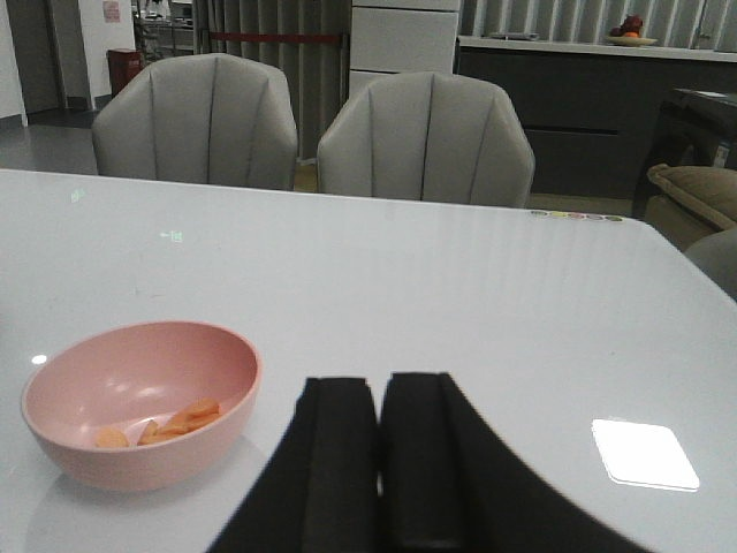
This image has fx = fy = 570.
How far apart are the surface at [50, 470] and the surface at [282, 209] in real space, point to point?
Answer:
Around 53.6 centimetres
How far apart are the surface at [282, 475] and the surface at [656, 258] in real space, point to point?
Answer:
Around 76.1 centimetres
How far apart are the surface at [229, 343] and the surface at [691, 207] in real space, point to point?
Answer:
Around 134.9 centimetres
